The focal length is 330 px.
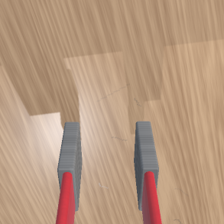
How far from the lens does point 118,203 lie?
18.3cm

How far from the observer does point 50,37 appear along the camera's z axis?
0.459 ft

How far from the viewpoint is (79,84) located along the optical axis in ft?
0.49

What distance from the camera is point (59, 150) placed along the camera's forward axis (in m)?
0.16

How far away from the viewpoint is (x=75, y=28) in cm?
14.0

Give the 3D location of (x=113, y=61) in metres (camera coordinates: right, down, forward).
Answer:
(0.001, -0.023, 0.148)

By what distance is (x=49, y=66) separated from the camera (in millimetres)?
145

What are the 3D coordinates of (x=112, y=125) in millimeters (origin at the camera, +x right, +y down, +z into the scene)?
(0, 7, 162)

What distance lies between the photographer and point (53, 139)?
0.16m

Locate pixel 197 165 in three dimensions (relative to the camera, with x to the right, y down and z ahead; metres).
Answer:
(0.046, 0.029, 0.180)

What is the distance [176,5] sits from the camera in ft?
0.47

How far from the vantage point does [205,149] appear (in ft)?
0.58
